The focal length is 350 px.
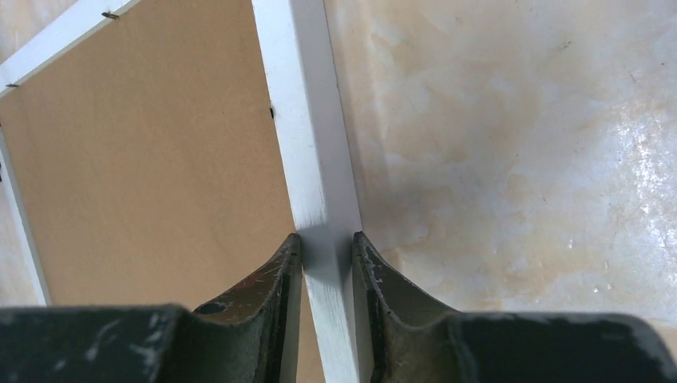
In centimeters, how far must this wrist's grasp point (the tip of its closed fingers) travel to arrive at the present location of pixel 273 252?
3.1

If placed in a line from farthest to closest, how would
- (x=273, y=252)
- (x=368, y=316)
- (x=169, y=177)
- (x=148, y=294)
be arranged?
1. (x=148, y=294)
2. (x=169, y=177)
3. (x=273, y=252)
4. (x=368, y=316)

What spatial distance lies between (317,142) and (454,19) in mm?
66

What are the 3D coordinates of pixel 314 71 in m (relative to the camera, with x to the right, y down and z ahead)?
(-0.009, -0.047, 0.131)

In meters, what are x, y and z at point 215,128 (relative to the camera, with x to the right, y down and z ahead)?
(-0.059, -0.032, 0.166)

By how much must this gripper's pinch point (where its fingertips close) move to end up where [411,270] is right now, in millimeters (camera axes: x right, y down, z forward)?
(35, 12, 0)

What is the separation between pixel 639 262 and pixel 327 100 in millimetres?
118

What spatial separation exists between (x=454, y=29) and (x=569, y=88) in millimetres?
43

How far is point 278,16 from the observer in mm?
129

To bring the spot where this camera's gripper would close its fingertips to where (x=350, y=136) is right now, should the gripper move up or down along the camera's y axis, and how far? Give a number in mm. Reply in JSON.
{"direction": "up", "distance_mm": 45}

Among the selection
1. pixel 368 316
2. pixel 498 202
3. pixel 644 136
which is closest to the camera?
pixel 368 316

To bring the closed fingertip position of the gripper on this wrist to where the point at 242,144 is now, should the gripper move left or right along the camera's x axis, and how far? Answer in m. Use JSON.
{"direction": "left", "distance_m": 0.041}

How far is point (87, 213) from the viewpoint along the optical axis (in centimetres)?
24.6

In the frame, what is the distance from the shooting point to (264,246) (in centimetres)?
16.5

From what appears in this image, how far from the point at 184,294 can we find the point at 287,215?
0.325ft

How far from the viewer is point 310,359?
165 mm

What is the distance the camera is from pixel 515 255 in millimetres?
127

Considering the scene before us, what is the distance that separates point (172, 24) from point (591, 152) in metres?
0.186

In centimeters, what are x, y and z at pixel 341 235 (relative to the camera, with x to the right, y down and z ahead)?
(0.1, 1.7, 13.8)

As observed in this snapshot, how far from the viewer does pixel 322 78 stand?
0.436 ft

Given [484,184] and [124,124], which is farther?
[124,124]

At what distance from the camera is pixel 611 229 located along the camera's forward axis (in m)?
0.111

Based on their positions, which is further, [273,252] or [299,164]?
[273,252]

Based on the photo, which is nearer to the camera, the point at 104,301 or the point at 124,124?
the point at 124,124

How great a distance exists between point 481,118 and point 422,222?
0.152 ft

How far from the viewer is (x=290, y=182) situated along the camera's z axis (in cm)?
14.0

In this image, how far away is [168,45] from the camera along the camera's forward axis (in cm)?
17.1
